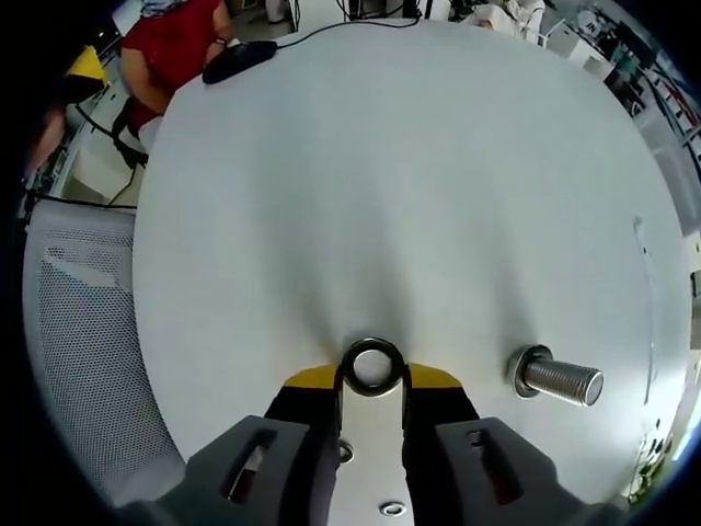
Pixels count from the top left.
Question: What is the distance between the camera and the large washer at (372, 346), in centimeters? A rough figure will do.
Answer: 13

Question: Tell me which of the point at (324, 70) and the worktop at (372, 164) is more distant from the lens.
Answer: point at (324, 70)

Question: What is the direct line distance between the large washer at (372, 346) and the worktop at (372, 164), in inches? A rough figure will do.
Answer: 5

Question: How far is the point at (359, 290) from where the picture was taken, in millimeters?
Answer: 134

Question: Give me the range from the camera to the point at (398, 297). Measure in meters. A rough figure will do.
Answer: 0.13

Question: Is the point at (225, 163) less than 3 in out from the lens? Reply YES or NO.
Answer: NO

